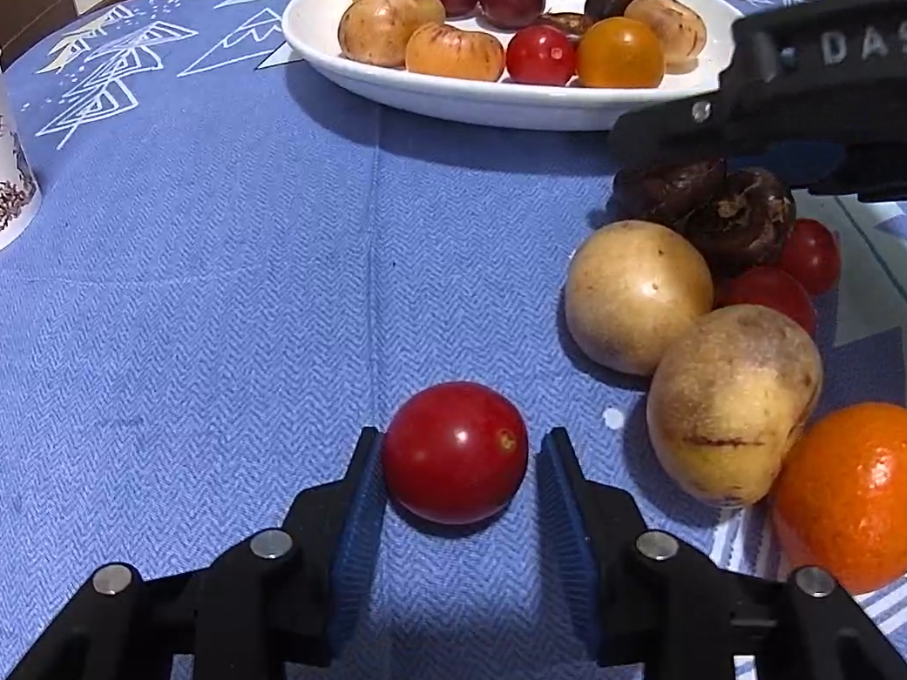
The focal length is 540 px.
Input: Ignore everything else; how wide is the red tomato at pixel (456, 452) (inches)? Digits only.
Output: 1.2
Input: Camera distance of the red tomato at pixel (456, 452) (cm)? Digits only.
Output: 10.5
